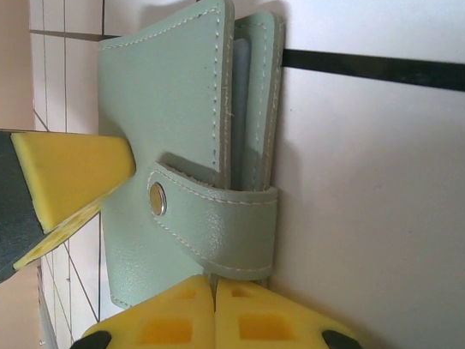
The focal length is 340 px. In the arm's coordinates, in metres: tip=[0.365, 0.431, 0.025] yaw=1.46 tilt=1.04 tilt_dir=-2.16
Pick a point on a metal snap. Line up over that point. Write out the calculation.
Metal snap: pixel (157, 199)
Spot straight below the gripper: (243, 286)
Error right in the picture ≈ -0.015 m
Error up in the picture ≈ 0.026 m
Picture right, in the arm's axes = (cos(yaw), sin(yaw)) = (cos(1.46), sin(1.46)) = (0.111, 0.994)
Picture up, in the arm's axes = (-sin(yaw), cos(yaw)) = (-0.994, 0.111)
Move = error right × picture right + error up × picture up = -0.015 × (0.111, 0.994) + 0.026 × (-0.994, 0.111) = (-0.028, -0.012) m
Goal = tip + move = (0.365, 0.431) + (-0.028, -0.012) = (0.337, 0.419) m
Distance to move = √((-0.028)² + (-0.012)²) = 0.030 m
Lined up already (within 0.02 m)? 0.030 ≥ 0.02, so no
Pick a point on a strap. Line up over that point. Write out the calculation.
Strap: pixel (217, 219)
Spot straight below the gripper: (243, 286)
Error right in the picture ≈ 0.011 m (measured in the arm's xy plane; from this camera angle, the point appears left of the landing spot)
Error up in the picture ≈ 0.023 m
Picture right, in the arm's axes = (cos(yaw), sin(yaw)) = (cos(1.46), sin(1.46)) = (0.111, 0.994)
Picture up, in the arm's axes = (-sin(yaw), cos(yaw)) = (-0.994, 0.111)
Move = error right × picture right + error up × picture up = 0.011 × (0.111, 0.994) + 0.023 × (-0.994, 0.111) = (-0.022, 0.013) m
Goal = tip + move = (0.365, 0.431) + (-0.022, 0.013) = (0.343, 0.444) m
Distance to move = √((-0.022)² + 0.013²) = 0.026 m
Lined up already (within 0.02 m)? 0.026 ≥ 0.02, so no
